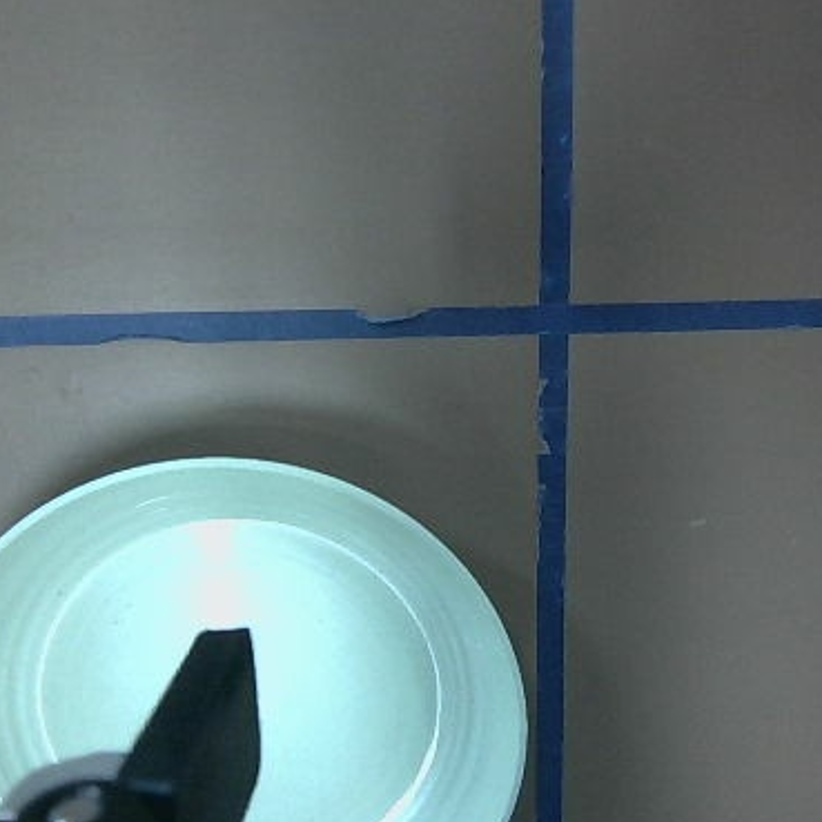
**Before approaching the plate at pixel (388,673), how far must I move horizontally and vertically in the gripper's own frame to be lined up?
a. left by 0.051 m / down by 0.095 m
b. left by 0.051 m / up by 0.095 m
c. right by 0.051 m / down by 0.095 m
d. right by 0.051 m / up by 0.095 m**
a

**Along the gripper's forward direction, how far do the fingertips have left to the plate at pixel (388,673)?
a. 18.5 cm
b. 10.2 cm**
a

